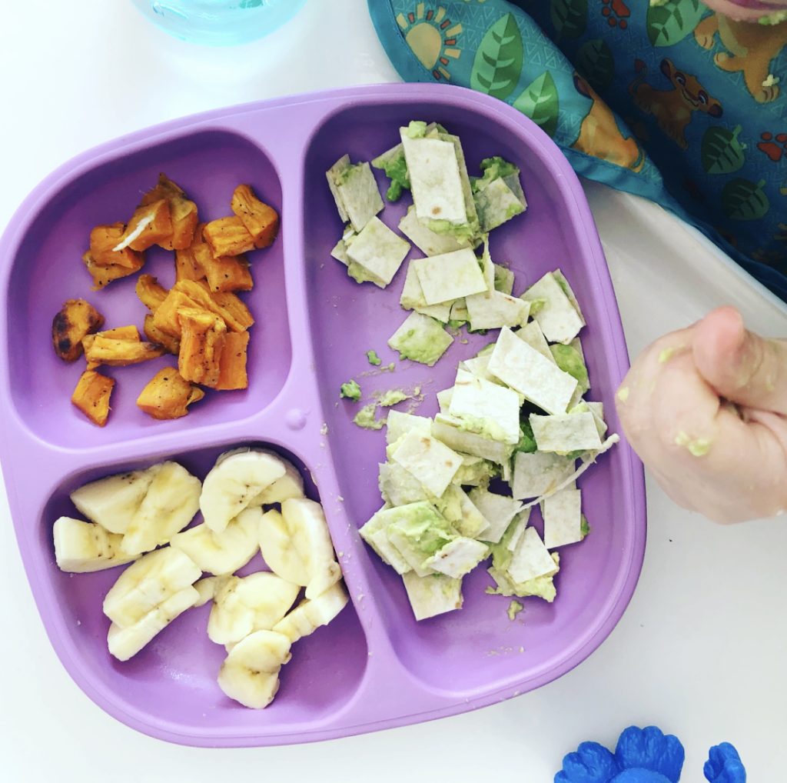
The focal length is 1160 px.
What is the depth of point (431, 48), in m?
0.342
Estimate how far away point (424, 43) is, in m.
0.342
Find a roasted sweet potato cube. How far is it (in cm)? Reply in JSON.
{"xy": [121, 351], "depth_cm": 35.2}
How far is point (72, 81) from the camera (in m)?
0.362
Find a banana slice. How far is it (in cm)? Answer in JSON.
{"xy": [149, 585], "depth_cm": 35.2}
